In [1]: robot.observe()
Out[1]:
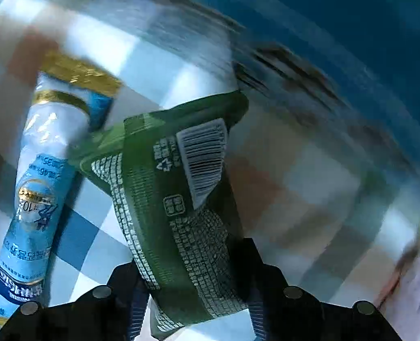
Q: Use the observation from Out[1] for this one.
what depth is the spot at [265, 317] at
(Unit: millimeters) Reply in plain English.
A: The range from the camera to the spot at [265, 317] is 68 millimetres.
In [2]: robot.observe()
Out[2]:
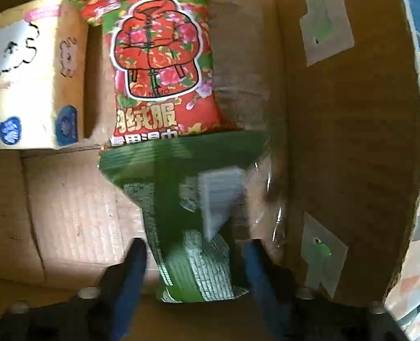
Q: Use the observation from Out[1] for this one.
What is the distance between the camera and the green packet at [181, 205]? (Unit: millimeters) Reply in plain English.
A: The camera is separated from the green packet at [181, 205] by 84 millimetres.
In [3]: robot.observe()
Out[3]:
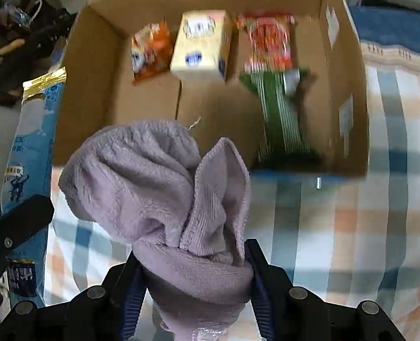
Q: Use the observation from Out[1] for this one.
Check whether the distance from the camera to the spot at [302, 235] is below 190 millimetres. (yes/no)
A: Yes.
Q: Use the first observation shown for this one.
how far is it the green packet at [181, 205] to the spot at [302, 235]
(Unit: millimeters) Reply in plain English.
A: The green packet at [181, 205] and the spot at [302, 235] sit about 73 millimetres from each other.
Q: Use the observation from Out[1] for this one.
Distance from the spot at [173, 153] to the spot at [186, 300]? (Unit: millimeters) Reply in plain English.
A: The distance from the spot at [186, 300] to the spot at [173, 153] is 57 millimetres.
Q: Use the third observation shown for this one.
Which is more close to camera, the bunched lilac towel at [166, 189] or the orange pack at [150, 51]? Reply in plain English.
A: In the comparison between the bunched lilac towel at [166, 189] and the orange pack at [150, 51], the closer to the camera is the bunched lilac towel.
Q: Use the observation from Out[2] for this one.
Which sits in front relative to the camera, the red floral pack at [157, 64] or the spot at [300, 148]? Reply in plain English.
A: The nearer to the camera, of the red floral pack at [157, 64] and the spot at [300, 148], is the red floral pack at [157, 64].
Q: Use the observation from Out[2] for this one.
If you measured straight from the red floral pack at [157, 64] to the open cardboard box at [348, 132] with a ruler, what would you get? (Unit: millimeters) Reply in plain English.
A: The distance of the red floral pack at [157, 64] from the open cardboard box at [348, 132] is about 96 millimetres.
